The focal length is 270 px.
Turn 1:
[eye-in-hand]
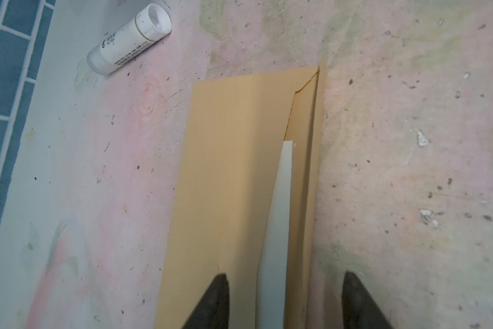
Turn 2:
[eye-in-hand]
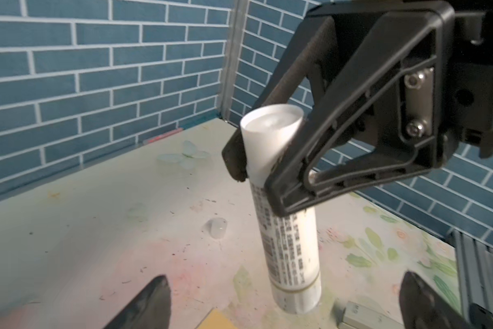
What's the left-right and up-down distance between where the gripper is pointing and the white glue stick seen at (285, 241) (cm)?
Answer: 0.2 centimetres right; 0.1 centimetres up
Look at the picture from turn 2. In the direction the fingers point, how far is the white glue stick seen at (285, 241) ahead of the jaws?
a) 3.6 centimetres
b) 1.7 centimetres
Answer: b
